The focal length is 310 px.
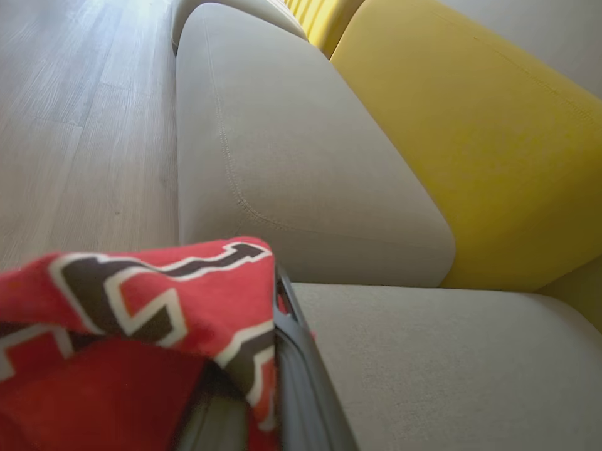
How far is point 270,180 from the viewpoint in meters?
0.544

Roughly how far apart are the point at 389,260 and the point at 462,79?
0.479 m

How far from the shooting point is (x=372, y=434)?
30.3 centimetres

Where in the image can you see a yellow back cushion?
(488,126)

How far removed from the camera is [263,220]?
49.1cm

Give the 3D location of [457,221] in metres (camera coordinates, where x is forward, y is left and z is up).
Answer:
(0.718, -0.336, 0.008)

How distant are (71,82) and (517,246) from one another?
1421 mm

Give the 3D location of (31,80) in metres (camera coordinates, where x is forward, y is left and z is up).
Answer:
(0.922, 0.912, 0.497)

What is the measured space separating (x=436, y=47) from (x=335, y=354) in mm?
859

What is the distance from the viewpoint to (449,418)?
1.191 feet

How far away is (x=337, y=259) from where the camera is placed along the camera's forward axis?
58.0cm

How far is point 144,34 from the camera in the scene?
1.569 m

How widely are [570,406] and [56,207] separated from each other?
104.6cm

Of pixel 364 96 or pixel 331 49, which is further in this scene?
pixel 331 49

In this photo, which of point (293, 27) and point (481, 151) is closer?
point (481, 151)

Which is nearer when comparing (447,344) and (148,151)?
(447,344)

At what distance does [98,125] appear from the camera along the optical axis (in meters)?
0.930

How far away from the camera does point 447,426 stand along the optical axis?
0.354 meters
